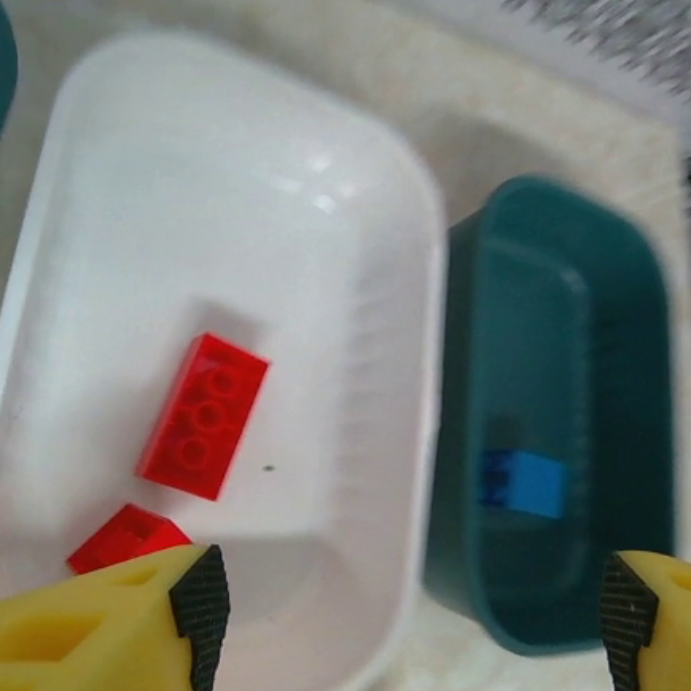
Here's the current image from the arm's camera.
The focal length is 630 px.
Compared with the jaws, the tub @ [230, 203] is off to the left.
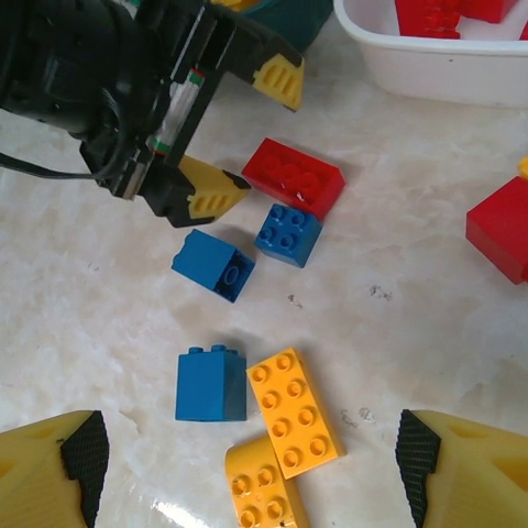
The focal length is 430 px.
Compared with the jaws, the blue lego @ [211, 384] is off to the left.
